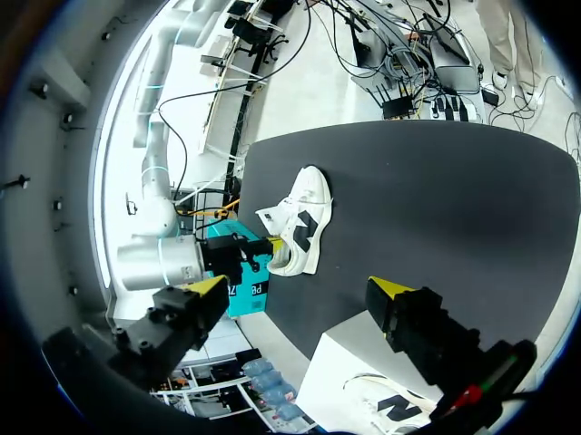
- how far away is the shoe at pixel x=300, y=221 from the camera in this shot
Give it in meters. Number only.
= 0.446
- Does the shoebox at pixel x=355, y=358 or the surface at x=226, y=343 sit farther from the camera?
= surface at x=226, y=343
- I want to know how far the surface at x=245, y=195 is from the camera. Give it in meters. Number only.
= 0.897
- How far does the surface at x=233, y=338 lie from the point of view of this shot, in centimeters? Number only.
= 264.5
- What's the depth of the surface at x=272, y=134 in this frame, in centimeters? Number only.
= 227.6
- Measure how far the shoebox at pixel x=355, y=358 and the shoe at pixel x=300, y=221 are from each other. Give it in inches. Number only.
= 12.4
